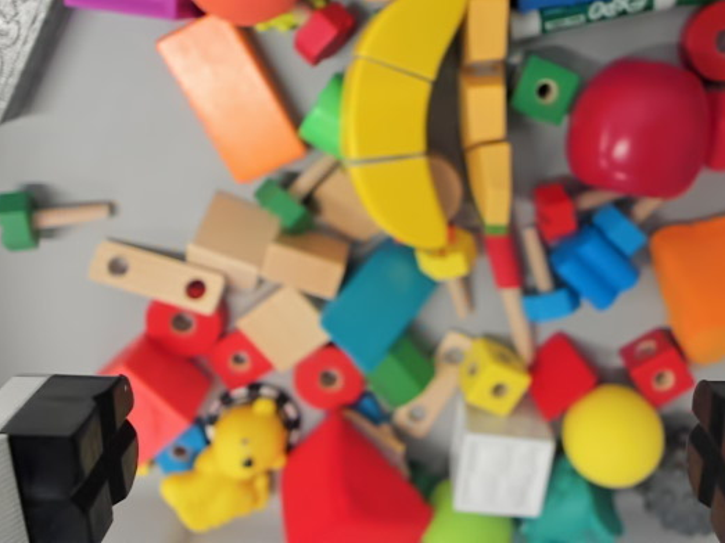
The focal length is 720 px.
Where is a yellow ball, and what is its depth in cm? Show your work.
Pixel: (613, 435)
Opposite edges: (577, 402), (650, 474)
Apparent span = √((650 − 577)² + (474 − 402)²) = 103 px
True span ≈ 5.9 cm
Distance = focal length × true span / apparent span = 720 × 5.9 / 103 = 41.2 cm
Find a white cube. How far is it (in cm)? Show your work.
Pixel: (502, 468)
Opposite edges: (503, 416), (503, 515)
Apparent span = 515 − 416 = 99 px
True span ≈ 6.1 cm
Distance = focal length × true span / apparent span = 720 × 6.1 / 99 = 44.4 cm
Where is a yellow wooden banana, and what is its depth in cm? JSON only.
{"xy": [392, 114], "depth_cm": 35.6}
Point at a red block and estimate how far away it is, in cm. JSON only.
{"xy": [160, 388], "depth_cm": 41.9}
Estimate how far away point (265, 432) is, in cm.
44.6
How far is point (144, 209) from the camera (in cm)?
44.0
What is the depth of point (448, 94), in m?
0.420
